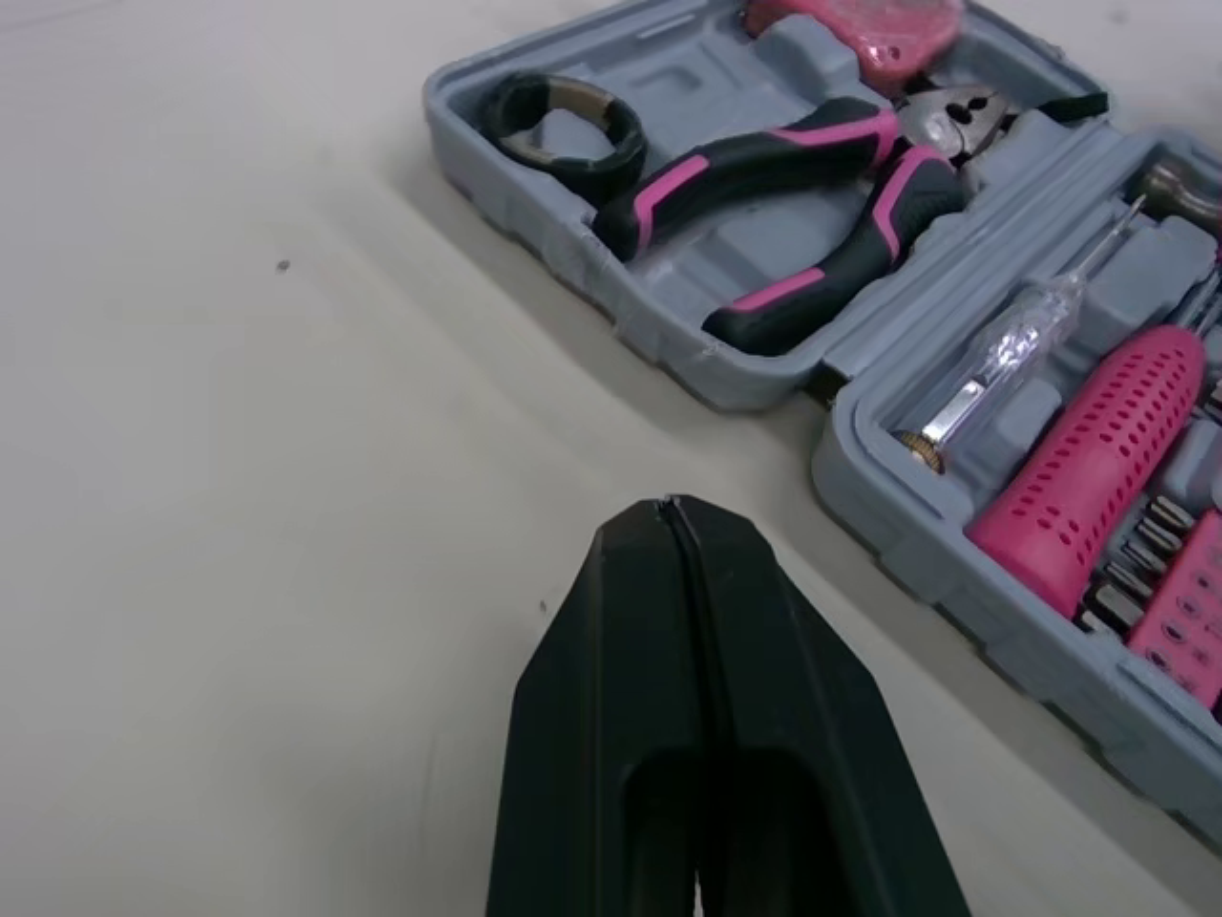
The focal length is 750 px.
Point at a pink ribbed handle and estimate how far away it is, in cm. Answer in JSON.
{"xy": [1045, 530], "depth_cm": 13.8}
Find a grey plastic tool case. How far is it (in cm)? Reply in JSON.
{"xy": [701, 85], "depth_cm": 21.0}
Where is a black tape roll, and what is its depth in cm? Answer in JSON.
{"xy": [516, 106], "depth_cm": 18.7}
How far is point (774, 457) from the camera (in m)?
0.15
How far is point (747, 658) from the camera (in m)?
0.06
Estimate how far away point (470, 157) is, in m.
0.17
